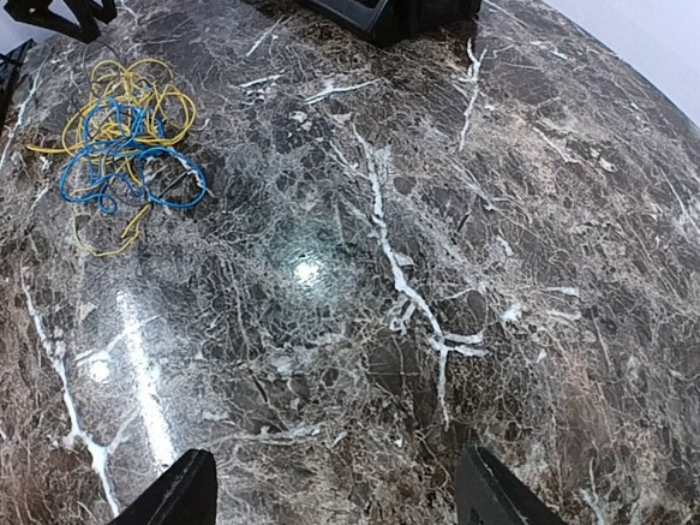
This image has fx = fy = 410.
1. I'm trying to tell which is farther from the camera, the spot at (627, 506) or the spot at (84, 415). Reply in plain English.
The spot at (84, 415) is more distant.
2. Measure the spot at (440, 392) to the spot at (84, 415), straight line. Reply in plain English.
Around 0.219 m, point to point.
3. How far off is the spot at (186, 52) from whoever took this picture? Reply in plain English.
0.395 m.
